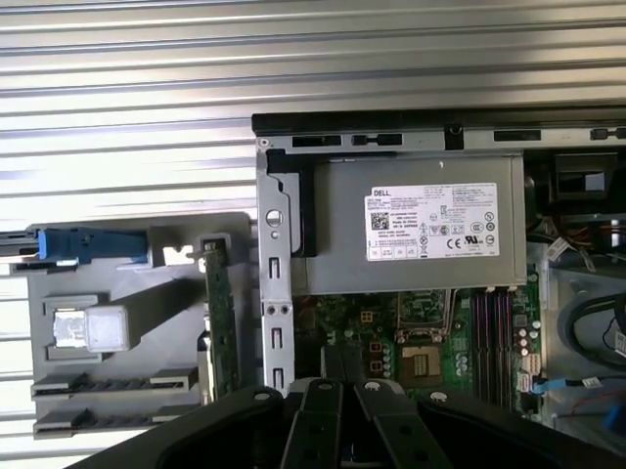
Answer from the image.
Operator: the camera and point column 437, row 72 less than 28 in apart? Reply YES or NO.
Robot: YES
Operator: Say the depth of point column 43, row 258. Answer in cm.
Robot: 21.3 cm
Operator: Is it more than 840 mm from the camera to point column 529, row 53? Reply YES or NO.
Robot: NO
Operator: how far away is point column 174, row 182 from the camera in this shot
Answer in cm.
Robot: 37.8 cm
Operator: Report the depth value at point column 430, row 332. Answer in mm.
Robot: 362 mm
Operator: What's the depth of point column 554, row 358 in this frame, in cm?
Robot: 38.4 cm
